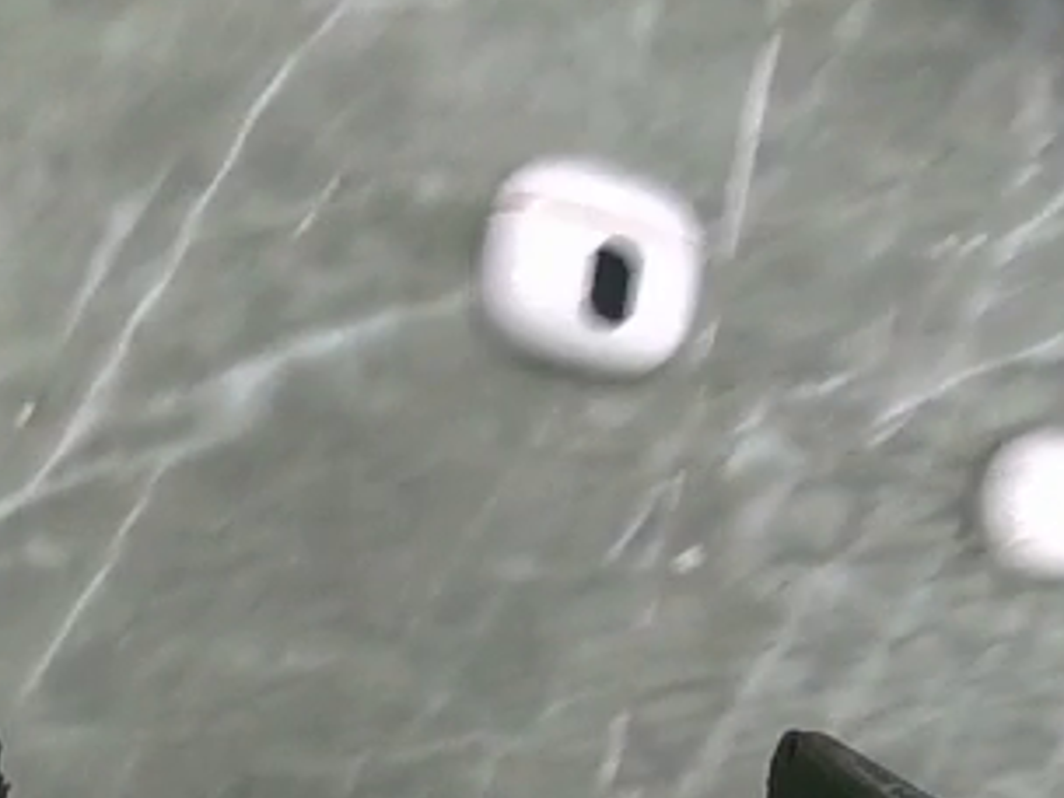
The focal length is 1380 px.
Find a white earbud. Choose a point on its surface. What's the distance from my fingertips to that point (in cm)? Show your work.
Where the fingertips would meet: at (381, 753), depth ≈ 14.9 cm
White earbud: at (593, 250), depth ≈ 30.9 cm
Ahead = object depth - fingertip depth = 30.9 - 14.9 = 16.0 cm
Right of the fingertips ≈ 4.1 cm
Down from the fingertips ≈ -9.4 cm
Total distance = √(ahead² + right² + down²) = √(16.0² + 4.1² + (-9.4)²) = 19.0 cm
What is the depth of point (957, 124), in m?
0.38
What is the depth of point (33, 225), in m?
0.28
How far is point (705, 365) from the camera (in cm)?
35.0
